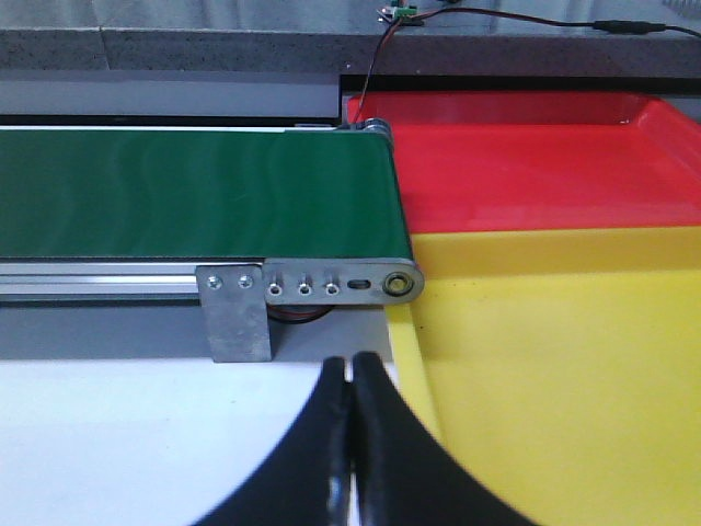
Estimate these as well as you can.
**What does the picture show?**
It shows a robot gripper's view of a green conveyor belt next to a red tray and a yellow tray.

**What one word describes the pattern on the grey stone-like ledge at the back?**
Speckled

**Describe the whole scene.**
A small conveyor with a green belt and a metal frame stands on the left, with a red tray and a yellow tray to its right. Dark gripper fingers reach in from the bottom edge over a white surface. Behind everything is a grey speckled ledge with a thin cable running across it.

**I'd like the distance from the camera to the point at [172, 445].**
Somewhere near 10.4 inches.

**camera distance: the red tray located at [526, 164] less than the yellow tray located at [548, 374]? Write 1 for yes and 0 for no.**
0

